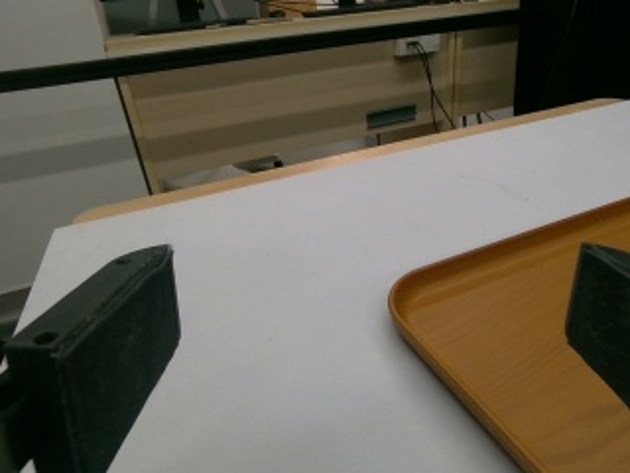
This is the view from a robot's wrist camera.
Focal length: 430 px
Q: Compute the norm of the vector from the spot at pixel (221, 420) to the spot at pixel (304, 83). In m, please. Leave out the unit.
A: 1.35
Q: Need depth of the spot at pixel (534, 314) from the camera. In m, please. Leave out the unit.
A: 0.21
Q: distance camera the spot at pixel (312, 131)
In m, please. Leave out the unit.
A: 1.49
